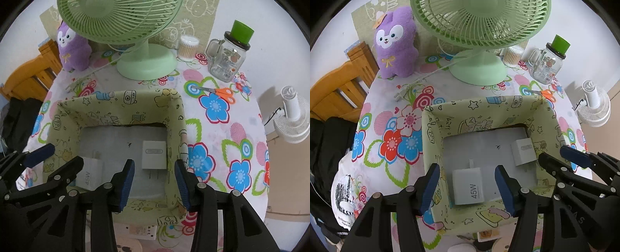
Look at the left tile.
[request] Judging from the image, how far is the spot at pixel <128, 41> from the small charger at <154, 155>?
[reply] 21.2 centimeters
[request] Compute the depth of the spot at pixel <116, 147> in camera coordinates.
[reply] 21.5 centimeters
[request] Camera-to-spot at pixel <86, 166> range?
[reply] 17.3 centimeters
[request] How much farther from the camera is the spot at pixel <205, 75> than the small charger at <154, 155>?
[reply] 10.6 centimeters
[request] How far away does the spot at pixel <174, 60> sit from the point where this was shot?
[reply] 29.2 centimeters
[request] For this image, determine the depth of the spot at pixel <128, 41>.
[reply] 17.0 centimeters
